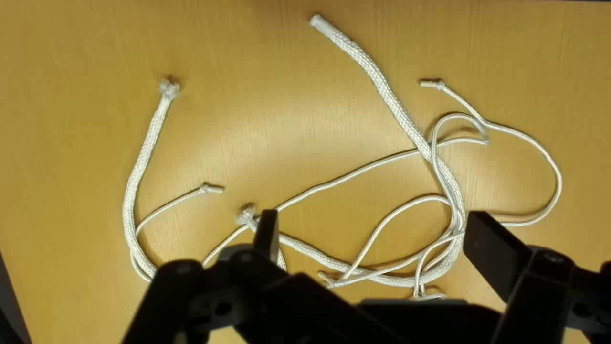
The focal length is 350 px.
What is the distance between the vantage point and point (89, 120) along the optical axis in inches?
17.32

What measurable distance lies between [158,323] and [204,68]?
37.4cm

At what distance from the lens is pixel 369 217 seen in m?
0.480

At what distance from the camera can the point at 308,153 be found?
0.448 m

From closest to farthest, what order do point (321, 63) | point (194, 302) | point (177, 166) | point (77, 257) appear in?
1. point (194, 302)
2. point (321, 63)
3. point (177, 166)
4. point (77, 257)

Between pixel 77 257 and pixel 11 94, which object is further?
pixel 77 257

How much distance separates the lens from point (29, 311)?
552mm

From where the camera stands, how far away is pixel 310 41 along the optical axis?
0.397 metres

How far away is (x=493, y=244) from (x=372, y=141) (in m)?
0.311

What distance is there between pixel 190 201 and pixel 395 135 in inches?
11.32

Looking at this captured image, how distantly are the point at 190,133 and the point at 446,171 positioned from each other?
328 millimetres

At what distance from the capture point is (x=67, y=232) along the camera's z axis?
502 mm

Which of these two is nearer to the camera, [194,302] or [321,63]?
[194,302]

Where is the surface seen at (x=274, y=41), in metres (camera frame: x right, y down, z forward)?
(-0.037, -0.150, 0.399)

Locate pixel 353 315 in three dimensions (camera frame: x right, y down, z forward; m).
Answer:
(0.011, 0.033, 0.082)

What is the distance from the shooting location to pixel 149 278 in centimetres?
52.8

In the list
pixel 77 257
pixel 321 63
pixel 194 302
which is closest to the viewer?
pixel 194 302

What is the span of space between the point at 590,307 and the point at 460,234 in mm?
387

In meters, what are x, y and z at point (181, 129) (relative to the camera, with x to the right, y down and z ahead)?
(-0.158, -0.056, 0.441)

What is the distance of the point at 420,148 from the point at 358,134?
79 millimetres

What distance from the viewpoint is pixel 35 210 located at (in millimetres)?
489

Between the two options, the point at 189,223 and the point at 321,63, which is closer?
the point at 321,63

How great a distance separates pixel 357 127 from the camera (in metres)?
0.433
